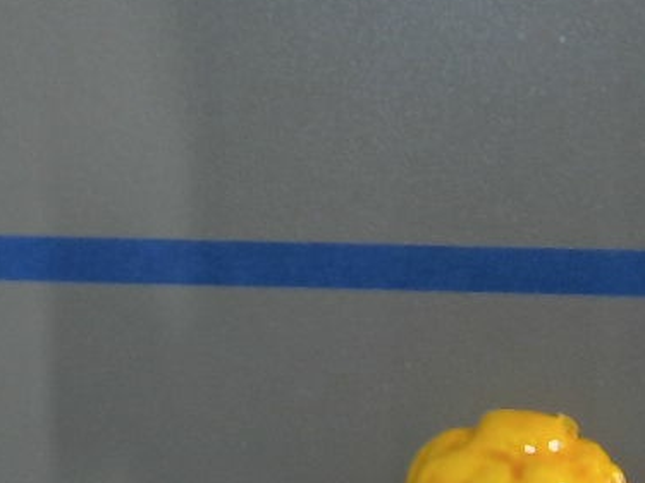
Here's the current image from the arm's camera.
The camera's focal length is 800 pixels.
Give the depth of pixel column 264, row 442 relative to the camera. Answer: 17.6 cm.
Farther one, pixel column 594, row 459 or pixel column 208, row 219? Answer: Pixel column 208, row 219.
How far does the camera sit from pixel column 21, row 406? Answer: 18.2 cm.
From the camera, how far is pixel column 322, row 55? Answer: 17.3 cm.
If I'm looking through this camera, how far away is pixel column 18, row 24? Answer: 18.1 cm.
